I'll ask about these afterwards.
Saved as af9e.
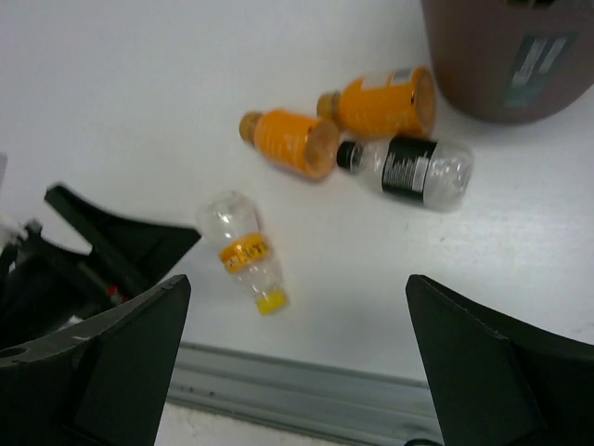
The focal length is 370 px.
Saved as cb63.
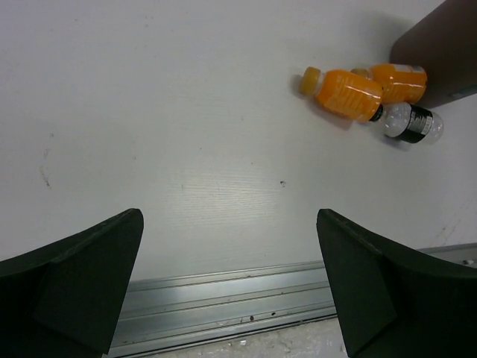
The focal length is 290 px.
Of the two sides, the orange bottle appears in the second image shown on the right.
